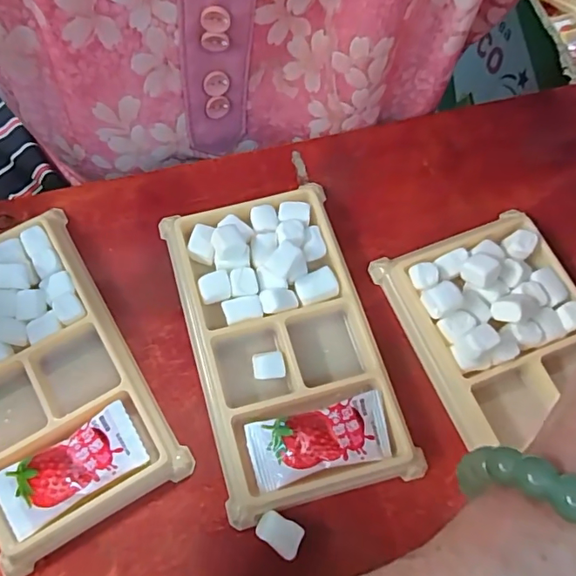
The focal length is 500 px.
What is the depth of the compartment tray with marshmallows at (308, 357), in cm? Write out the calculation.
Endpoints: (242, 203), (328, 496)
True size ≈ 13.0 cm
Size in pixels = sqrt((328 - 242)^2 + (496 - 203)^2) = 305 px
Distance = focal length * true size / size in pixels = 500 * 13.0 / 305 = 21.3 cm
